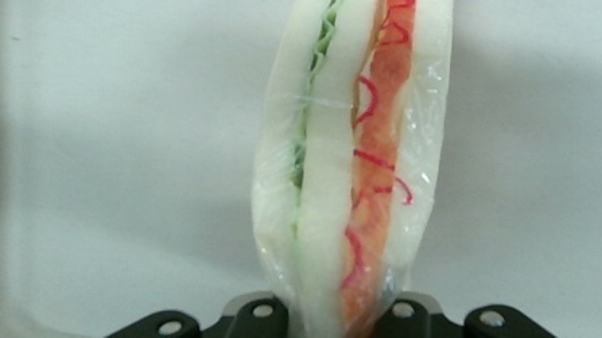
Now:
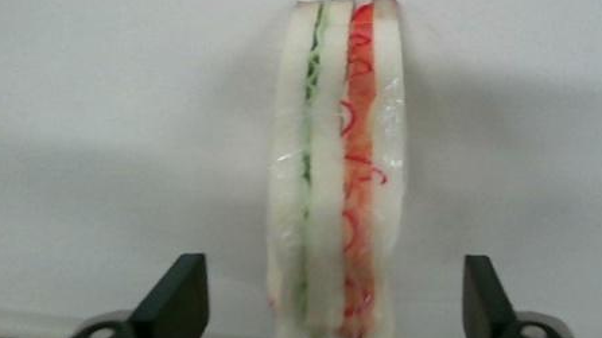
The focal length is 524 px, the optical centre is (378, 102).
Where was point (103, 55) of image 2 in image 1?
[173, 69]
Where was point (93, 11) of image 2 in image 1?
[166, 20]
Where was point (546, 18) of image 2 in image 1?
out of view
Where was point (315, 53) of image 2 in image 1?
moved
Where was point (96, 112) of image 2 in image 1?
[163, 129]
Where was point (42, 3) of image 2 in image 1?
[111, 9]
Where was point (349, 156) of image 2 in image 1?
moved
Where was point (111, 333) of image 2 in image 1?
on the gripper
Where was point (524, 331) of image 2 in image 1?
on the gripper
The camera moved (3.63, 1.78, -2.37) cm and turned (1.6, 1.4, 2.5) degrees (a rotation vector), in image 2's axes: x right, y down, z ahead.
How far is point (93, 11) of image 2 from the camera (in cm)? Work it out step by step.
Match in image 1: (166, 20)
Lens distortion: small
With the camera's turn undone = (166, 20) rotated by (-1.6, -1.4, -2.5) degrees = (149, 44)
Disparity in x = 149 − 93 = 56 px
Pixels from centre = 149 − 378 = -229 px
Depth = (focal length × move right − pixels from centre × move ahead) / disparity = (524 × 3.63 − (-229) × (-2.37)) / 56 = (1902.12 − 542.73) / 56 = 1359.39 / 56 = 24.3 cm
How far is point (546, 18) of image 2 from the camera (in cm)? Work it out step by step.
Match in image 1: out of view, so can't triangulate
Depth ≈ 24.6 cm
